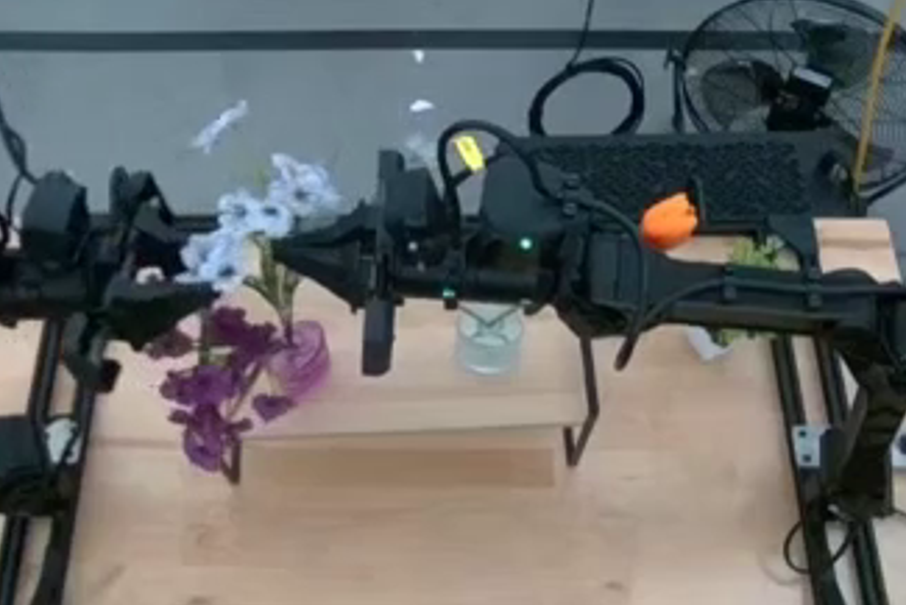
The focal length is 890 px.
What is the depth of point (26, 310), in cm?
66.6
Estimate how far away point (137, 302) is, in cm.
62.9
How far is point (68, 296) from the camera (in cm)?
65.1
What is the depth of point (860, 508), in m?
0.91
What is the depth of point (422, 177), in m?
0.60
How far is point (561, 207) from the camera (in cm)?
57.9
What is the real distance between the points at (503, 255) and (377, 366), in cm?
11.6
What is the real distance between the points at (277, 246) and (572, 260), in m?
0.21
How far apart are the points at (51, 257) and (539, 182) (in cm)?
33.9
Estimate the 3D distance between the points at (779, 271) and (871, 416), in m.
0.21
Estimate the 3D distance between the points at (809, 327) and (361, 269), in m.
0.33
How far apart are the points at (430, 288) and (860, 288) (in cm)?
31.1
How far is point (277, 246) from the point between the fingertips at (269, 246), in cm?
1.0
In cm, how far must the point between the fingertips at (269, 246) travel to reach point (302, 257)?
2.8
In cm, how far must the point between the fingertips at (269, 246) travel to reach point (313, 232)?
3.5
